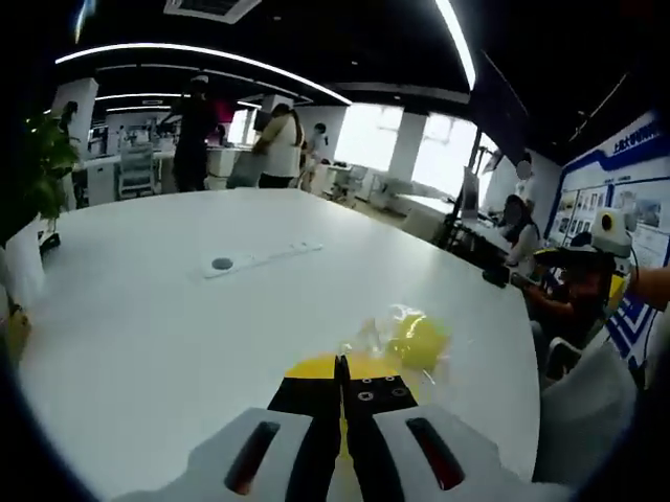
Q1. Measure how far the table @ (157, 335) and the spot at (300, 203) are from each other. Use m. Round it.
A1. about 0.8 m

Q2. How much distance separates the camera from the table @ (157, 335)? Use m. Round it.
A2. about 0.2 m

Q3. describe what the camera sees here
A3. A gripper is over a big white table with a plastic-wrapped yellow item and a flat white piece on it, in an office with several people in the background.

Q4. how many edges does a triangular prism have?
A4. 9 edges

Q5. What's the distance to the spot at (318, 114) from the camera position? Use m. Round it.
A5. about 5.6 m

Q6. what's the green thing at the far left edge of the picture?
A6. a leafy plant

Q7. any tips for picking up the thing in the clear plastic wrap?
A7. Close the jaws gently around the yellow item itself, since loose plastic can slip or snag.

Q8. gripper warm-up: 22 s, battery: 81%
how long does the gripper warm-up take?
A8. The gripper warm-up takes 22 s.

